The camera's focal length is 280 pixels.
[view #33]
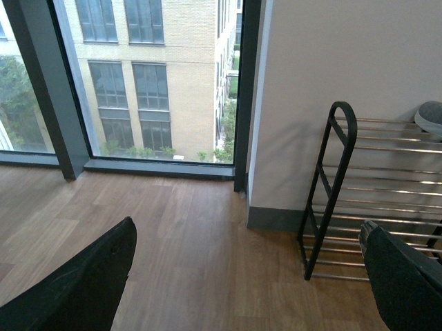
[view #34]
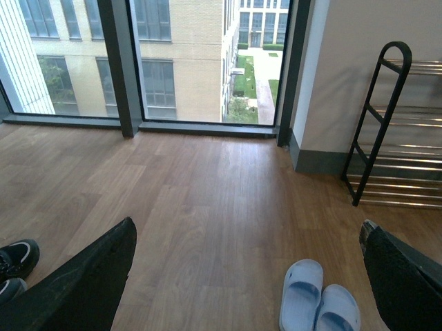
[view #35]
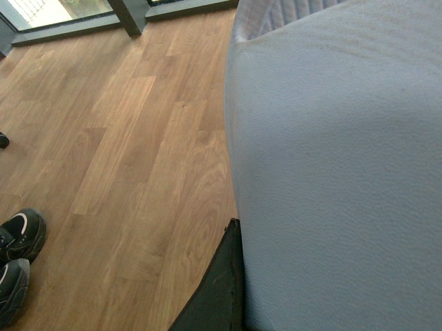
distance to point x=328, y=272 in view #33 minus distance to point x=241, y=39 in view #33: -23 centimeters
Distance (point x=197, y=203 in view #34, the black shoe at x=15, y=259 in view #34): 49 centimeters
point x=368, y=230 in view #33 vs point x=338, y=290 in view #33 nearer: point x=368, y=230 in view #33
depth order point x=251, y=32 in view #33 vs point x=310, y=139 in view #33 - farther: point x=251, y=32 in view #33
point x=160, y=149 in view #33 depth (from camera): 136 centimeters
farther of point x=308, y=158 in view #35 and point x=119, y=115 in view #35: point x=119, y=115 in view #35
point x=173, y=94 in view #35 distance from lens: 86 centimeters
